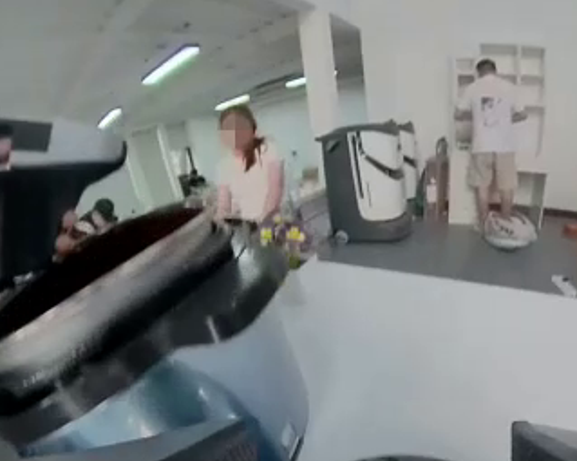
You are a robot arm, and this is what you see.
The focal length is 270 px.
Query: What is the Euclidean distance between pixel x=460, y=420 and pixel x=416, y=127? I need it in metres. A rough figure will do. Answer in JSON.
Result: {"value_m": 3.5}
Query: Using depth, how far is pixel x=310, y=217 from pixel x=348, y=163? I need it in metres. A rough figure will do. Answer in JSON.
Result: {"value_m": 0.7}
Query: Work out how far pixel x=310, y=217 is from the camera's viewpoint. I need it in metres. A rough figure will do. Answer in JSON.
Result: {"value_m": 2.8}
